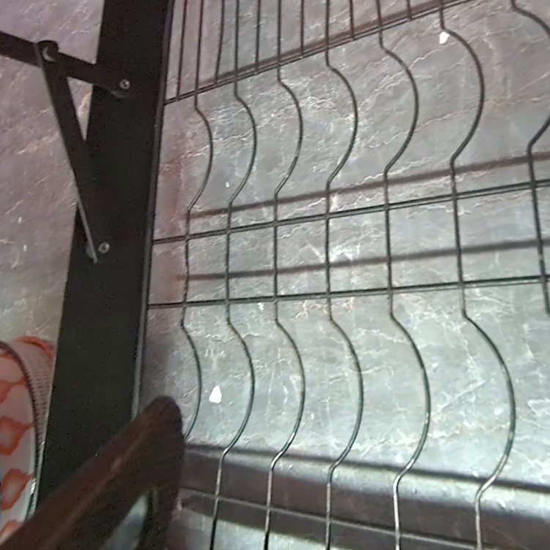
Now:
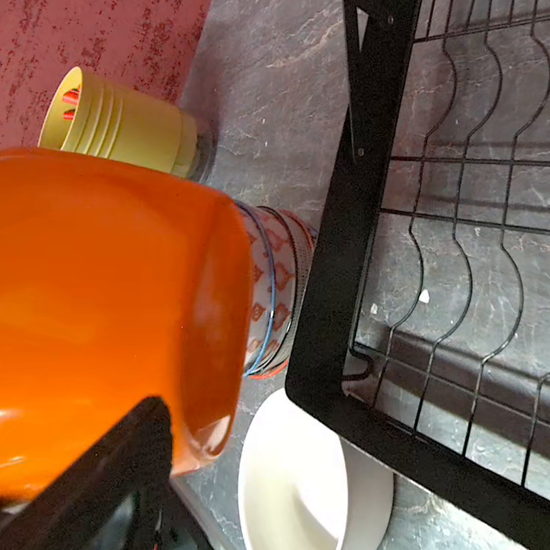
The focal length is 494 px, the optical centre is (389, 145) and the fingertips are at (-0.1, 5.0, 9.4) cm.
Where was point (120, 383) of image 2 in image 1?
out of view
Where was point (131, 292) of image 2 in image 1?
out of view
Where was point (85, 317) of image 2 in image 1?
out of view
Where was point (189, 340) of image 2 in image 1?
out of view
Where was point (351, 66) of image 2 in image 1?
[72, 149]
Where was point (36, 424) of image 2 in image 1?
out of view
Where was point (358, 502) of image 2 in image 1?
out of view
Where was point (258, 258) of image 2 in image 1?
out of view
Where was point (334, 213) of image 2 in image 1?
[73, 331]
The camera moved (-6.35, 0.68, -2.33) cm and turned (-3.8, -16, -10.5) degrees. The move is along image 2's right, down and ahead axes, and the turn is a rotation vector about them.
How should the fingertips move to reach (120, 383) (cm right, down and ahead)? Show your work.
Match in image 1: out of view, so can't triangulate
Depth by eye ≈ 13.9 cm
Right of the camera ≈ -7.6 cm
Down from the camera ≈ 6.3 cm
Offset = (right, down, depth) - fingertips = (-7.6, 6.3, 13.9) - (-0.1, 5.0, 9.4) = (-7.5, 1.3, 4.5) cm
Would closing now pinch that exact spot? no
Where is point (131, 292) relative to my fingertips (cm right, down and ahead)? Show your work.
Match in image 1: out of view, so can't triangulate
Depth by eye ≈ 14.7 cm
Right of the camera ≈ -7.7 cm
Down from the camera ≈ 4.1 cm
Offset = (right, down, depth) - fingertips = (-7.7, 4.1, 14.7) - (-0.1, 5.0, 9.4) = (-7.6, -0.9, 5.3) cm
Would closing now pinch that exact spot? no
